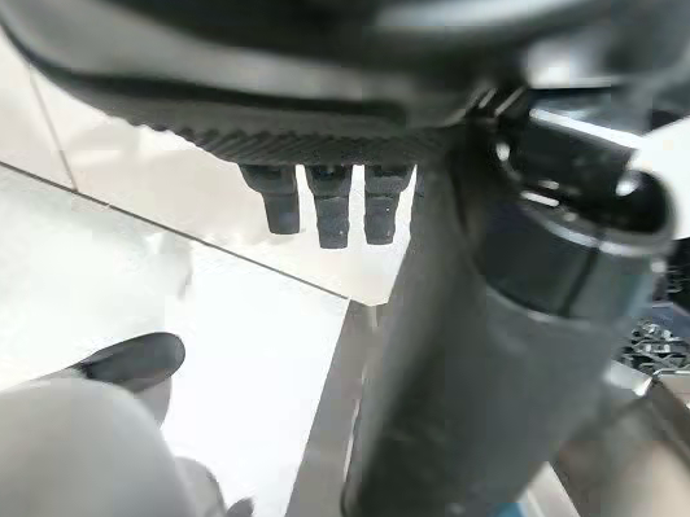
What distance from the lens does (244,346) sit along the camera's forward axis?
64.7cm

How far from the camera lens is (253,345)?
25.67 inches

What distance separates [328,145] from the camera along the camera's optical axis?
0.202ft

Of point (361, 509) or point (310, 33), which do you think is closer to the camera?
point (310, 33)

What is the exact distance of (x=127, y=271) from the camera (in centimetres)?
60.0

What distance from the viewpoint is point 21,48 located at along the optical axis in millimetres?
55

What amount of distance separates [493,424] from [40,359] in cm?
67.4

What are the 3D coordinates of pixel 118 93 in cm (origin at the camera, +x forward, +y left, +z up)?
(5.3, 2.8, 2.1)

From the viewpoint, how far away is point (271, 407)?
654mm

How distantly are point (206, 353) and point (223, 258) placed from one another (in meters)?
0.148

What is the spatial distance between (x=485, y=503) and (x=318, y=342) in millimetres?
646

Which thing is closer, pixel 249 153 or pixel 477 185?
pixel 477 185

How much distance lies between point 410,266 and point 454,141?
1.8 centimetres

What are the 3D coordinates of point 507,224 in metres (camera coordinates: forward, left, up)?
(0.041, -0.017, 0.004)

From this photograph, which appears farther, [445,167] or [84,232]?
[84,232]

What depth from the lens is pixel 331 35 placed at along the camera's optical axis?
0.140 ft

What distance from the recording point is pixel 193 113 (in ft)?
0.181

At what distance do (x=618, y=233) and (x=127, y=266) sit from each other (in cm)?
65.5

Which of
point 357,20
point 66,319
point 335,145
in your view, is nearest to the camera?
point 357,20

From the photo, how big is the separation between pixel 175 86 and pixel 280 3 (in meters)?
0.017

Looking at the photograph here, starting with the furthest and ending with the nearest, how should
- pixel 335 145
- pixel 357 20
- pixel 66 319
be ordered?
pixel 66 319 > pixel 335 145 > pixel 357 20

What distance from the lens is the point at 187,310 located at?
622mm

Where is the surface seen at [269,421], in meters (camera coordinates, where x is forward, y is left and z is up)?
(0.649, 0.122, -0.266)
